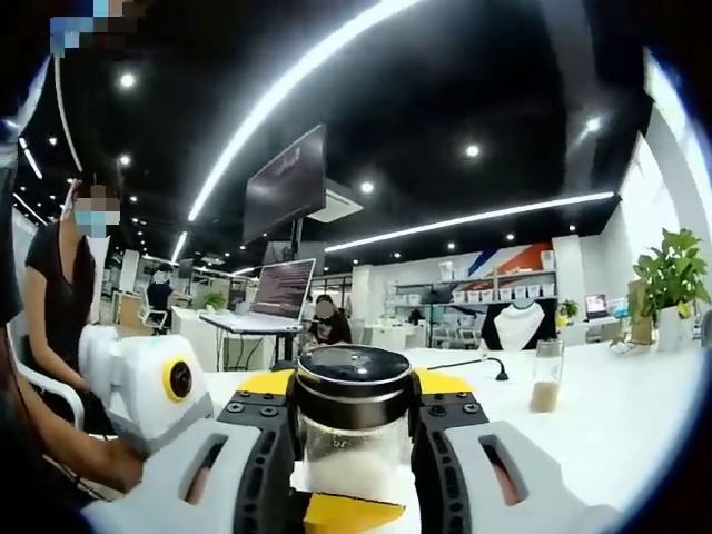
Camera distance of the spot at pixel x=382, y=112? roughly 2.062 metres
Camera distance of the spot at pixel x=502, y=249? roughly 4.594 metres
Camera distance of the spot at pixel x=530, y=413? roughly 0.245 metres
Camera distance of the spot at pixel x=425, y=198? roughly 3.648 metres
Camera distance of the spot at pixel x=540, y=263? roughly 3.784 metres
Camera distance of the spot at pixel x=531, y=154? roughly 2.180 metres
